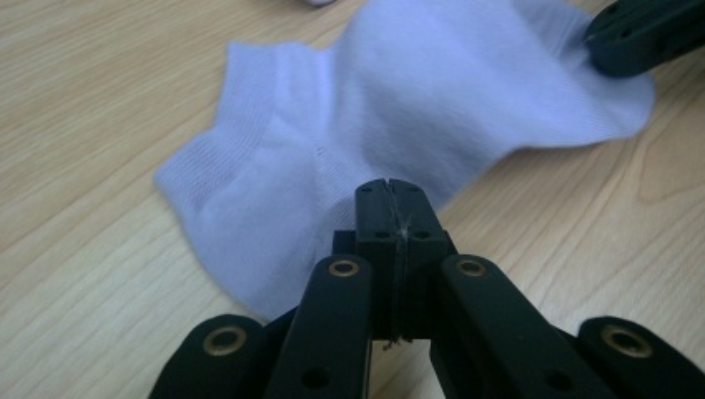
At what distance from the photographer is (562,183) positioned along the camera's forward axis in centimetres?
12.2

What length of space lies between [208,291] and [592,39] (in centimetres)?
15.1

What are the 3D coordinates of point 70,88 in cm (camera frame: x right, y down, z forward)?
(-10.4, -4.1, 13.1)

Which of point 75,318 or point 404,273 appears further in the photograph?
point 75,318

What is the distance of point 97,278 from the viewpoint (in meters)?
0.105

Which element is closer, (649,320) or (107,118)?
(649,320)

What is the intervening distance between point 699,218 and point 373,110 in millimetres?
114

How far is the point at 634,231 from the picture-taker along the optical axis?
0.116m

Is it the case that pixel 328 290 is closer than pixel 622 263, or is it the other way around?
pixel 328 290

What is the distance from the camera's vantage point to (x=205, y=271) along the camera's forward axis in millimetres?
107

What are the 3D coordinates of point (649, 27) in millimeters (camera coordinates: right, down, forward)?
(98, -57, 118)

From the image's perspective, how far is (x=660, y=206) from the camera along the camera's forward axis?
0.120 m

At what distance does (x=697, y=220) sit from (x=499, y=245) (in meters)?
0.069

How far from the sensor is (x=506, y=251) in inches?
4.41

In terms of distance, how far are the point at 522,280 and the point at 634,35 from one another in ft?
0.303

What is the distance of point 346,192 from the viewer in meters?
0.100

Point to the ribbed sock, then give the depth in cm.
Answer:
(399,100), 11.8 cm

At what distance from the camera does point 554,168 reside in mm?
125
